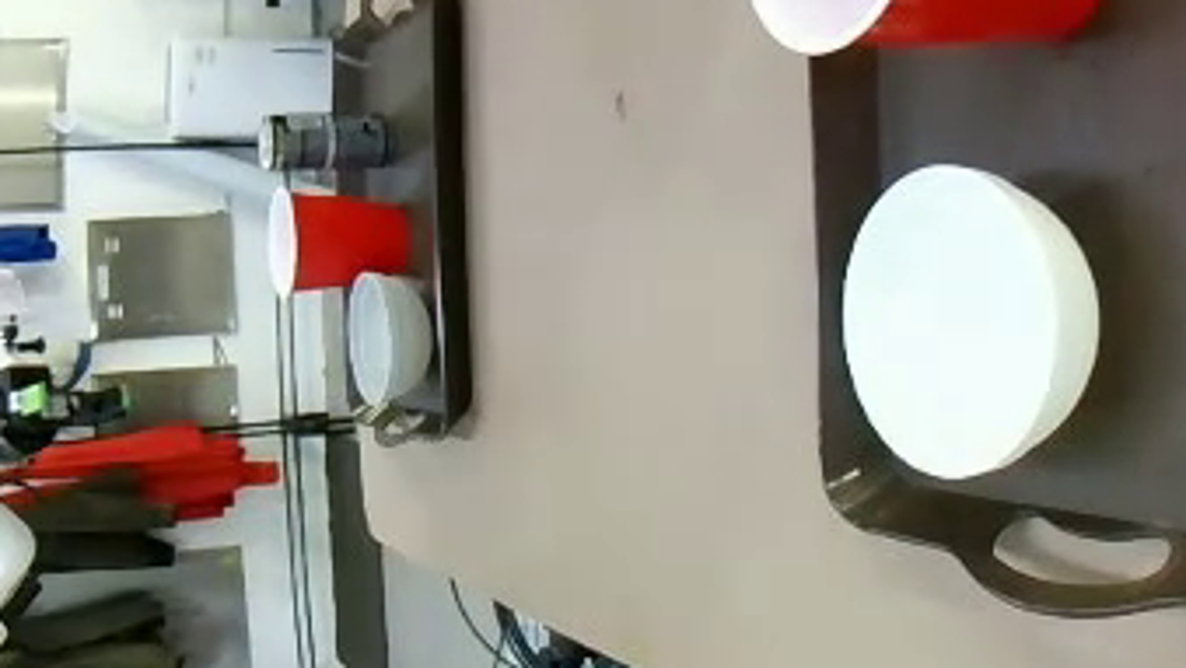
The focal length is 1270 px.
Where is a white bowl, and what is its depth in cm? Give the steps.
Pixel: (974, 306)
Endpoints: (970, 169), (970, 477)
Apparent span = 477 - 169 = 308 px
Physical span ≈ 10.9 cm
Depth = focal length * physical span / apparent span = 1270 * 10.9 / 308 = 44.9 cm
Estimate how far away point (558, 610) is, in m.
0.91
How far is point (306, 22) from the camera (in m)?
4.58
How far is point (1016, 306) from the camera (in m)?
0.42
